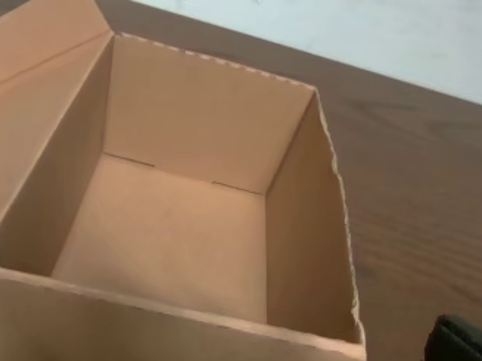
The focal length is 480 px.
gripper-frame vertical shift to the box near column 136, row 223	Down by 9.8 cm.
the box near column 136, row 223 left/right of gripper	Left.
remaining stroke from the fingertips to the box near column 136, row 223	20.0 cm.
